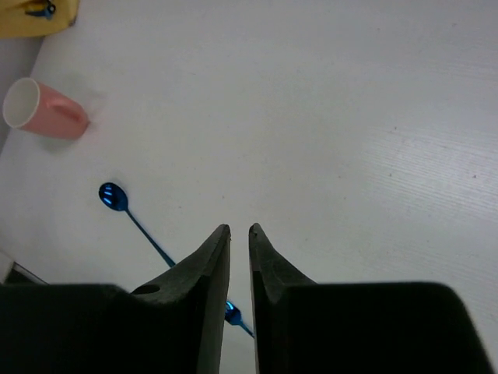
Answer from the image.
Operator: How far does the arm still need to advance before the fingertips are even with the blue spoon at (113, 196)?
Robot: approx. 22.4 centimeters
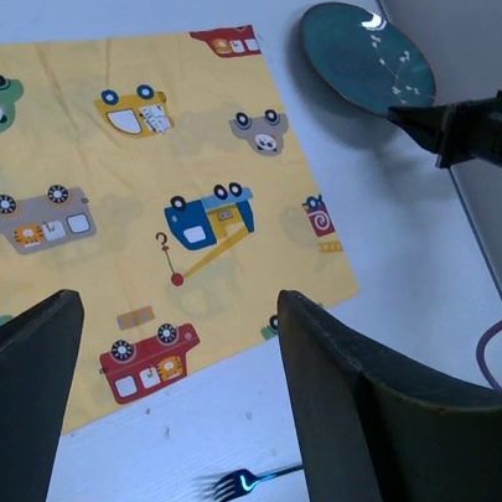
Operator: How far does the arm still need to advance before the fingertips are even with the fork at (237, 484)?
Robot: approx. 3.3 centimeters
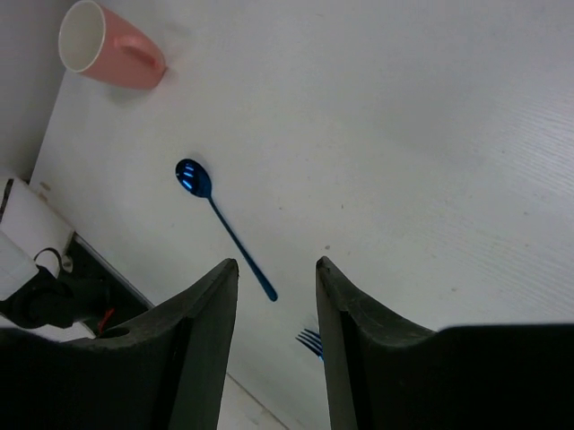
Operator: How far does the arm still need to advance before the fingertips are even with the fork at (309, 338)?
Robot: approx. 6.8 centimeters
